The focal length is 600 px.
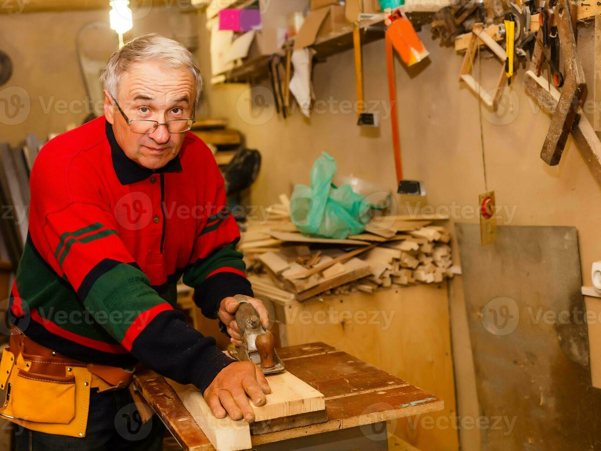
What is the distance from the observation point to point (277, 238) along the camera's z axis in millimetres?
3344

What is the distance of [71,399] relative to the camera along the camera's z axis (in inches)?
75.6

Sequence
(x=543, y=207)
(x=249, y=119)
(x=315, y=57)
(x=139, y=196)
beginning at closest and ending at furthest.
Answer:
(x=139, y=196) < (x=543, y=207) < (x=315, y=57) < (x=249, y=119)

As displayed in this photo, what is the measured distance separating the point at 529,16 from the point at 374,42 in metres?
1.21

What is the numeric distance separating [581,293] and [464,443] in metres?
1.15

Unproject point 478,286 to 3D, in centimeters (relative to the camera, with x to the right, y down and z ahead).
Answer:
(85, 29, 290)

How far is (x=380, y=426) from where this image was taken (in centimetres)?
166

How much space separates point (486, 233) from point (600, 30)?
0.94m

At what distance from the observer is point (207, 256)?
2132 mm

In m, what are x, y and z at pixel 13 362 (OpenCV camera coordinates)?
(-0.95, 0.45, 1.98)

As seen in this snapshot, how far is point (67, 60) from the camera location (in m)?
5.73

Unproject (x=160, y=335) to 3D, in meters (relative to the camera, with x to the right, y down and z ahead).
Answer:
(-0.36, 0.28, 1.55)

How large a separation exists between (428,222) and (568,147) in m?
0.86

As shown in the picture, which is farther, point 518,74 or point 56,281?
point 518,74

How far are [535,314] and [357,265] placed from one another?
82 centimetres

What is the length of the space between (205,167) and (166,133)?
1.18ft

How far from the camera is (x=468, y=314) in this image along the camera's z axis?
2.97 meters

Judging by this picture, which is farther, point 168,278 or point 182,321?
point 168,278

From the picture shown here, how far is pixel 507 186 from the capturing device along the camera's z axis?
271 cm

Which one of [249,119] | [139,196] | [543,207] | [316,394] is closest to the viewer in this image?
[316,394]

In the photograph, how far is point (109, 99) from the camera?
6.08ft

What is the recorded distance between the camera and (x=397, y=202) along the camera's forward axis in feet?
11.4

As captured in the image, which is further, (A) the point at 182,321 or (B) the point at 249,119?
(B) the point at 249,119
